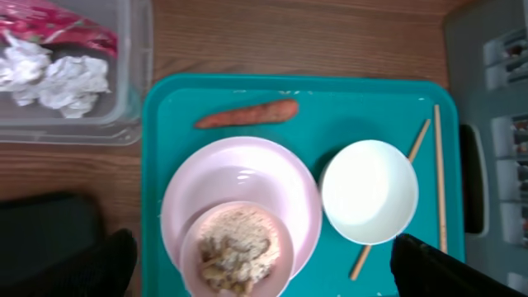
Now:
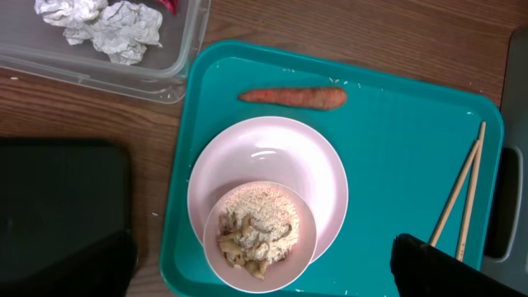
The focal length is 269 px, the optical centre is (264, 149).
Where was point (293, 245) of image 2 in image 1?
[275, 259]
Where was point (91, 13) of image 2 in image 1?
[33, 74]
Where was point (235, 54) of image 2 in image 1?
[185, 86]
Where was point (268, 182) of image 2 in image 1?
[239, 202]
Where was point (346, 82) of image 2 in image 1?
[297, 92]
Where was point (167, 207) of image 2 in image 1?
[142, 246]
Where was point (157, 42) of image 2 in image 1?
[106, 88]
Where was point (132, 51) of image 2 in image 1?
[80, 102]
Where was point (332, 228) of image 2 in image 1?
[311, 235]
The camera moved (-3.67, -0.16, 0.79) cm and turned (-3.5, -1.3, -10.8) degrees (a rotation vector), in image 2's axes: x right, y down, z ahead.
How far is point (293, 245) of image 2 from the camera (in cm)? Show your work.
In image 1: (275, 259)
Lens distortion: small
With the camera's turn undone = (275, 259) rotated by (3.5, 1.3, 10.8) degrees = (262, 241)
Parallax in x = 262 - 293 = -31 px
Pixels from centre = 262 - 264 = -2 px
Depth = (focal length * move right - pixels from centre * move ahead) / parallax = (269 * (-3.67) - (-2) * 0.79) / (-31) = (-987.23 - (-1.58)) / (-31) = -985.65 / (-31) = 31.8 cm
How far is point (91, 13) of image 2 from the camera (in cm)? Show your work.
In image 1: (33, 74)
Lens distortion: small
With the camera's turn undone = (33, 74) rotated by (3.5, 1.3, 10.8) degrees = (58, 16)
Parallax in x = 58 - 91 = -33 px
Pixels from centre = 58 - 264 = -206 px
Depth = (focal length * move right - pixels from centre * move ahead) / parallax = (269 * (-3.67) - (-206) * 0.79) / (-33) = (-987.23 - (-162.74)) / (-33) = -824.49 / (-33) = 25.0 cm
